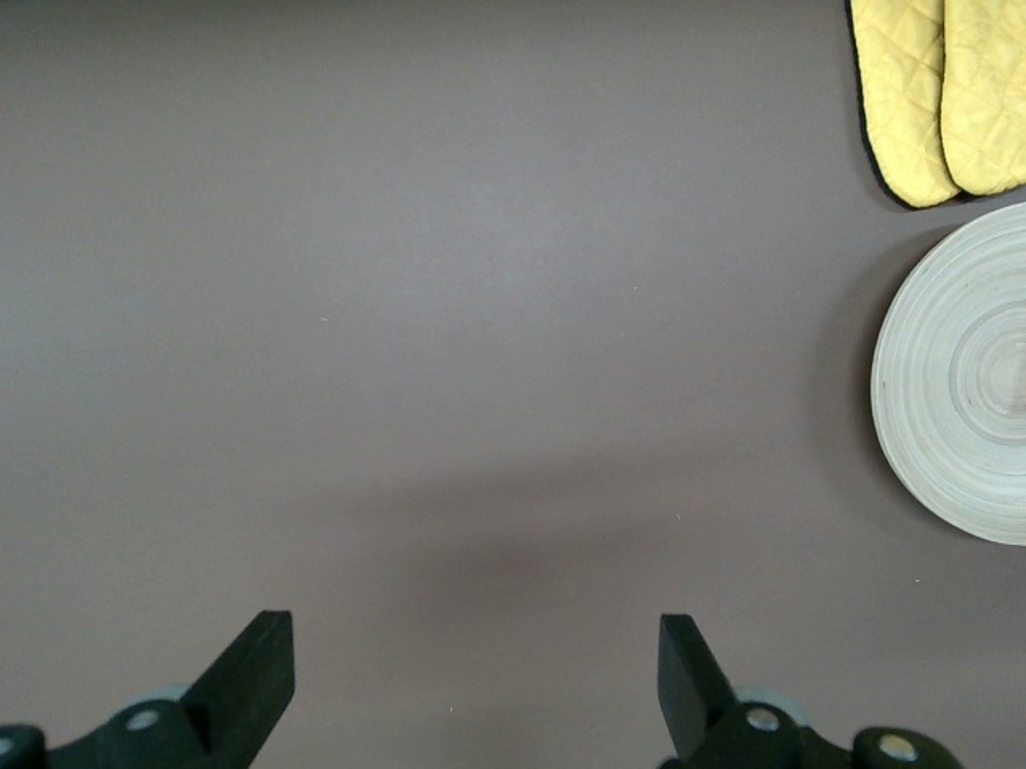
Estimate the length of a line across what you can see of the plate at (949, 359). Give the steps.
Physical size ~ 25.4 cm
Opposite edges: (948, 237), (948, 521)
Apparent size = 521 - 237 = 284 px
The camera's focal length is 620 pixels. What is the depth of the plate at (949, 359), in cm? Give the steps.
Depth = focal length * physical size / apparent size = 620 * 25.4 / 284 = 55.5 cm
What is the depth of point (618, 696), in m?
0.589
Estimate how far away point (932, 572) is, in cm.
58.1
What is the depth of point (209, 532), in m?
0.574
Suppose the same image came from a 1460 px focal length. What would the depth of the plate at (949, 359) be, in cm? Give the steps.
Depth = focal length * physical size / apparent size = 1460 * 25.4 / 284 = 130.6 cm
